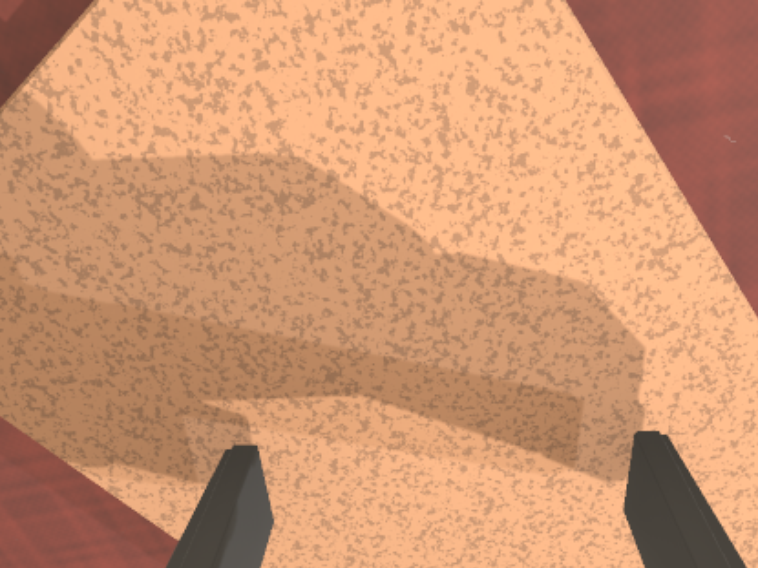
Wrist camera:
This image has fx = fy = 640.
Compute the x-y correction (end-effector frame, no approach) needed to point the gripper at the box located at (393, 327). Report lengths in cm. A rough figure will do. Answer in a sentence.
Slide 1 centimeter left and 4 centimeters up.
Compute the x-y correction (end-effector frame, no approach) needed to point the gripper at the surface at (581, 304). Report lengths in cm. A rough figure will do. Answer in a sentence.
Slide 3 centimeters right and 4 centimeters up.
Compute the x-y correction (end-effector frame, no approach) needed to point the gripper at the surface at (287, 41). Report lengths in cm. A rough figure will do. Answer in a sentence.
Slide 3 centimeters left and 9 centimeters up.
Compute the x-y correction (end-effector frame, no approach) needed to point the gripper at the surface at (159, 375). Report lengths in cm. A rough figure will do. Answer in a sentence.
Slide 6 centimeters left and 2 centimeters up.
